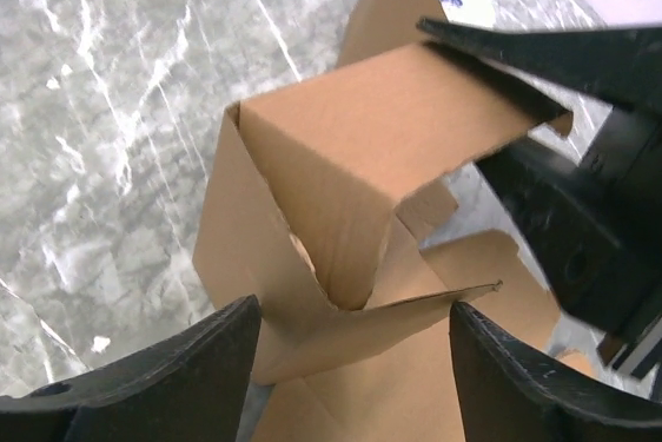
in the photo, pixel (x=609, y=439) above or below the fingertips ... below
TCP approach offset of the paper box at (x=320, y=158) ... 8 mm
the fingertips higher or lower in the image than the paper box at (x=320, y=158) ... lower
